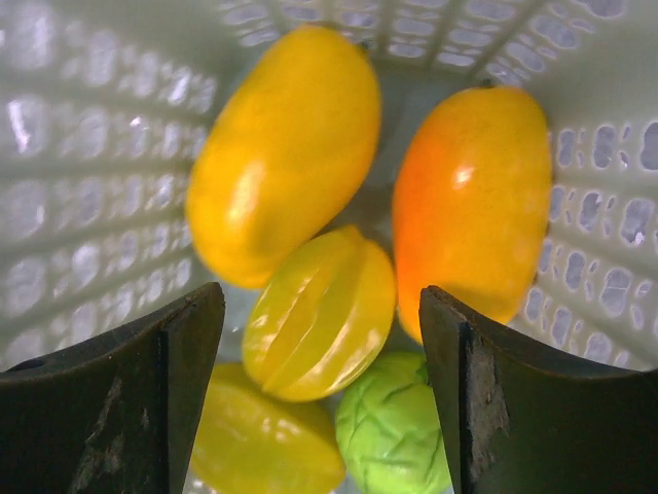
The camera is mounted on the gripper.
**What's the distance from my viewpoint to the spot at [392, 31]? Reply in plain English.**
The depth is 6.4 inches.

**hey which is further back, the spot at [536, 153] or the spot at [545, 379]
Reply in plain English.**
The spot at [536, 153] is the more distant one.

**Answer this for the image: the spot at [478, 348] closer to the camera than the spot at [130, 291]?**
yes

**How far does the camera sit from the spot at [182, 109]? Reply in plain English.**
Somewhere near 7.0 inches.

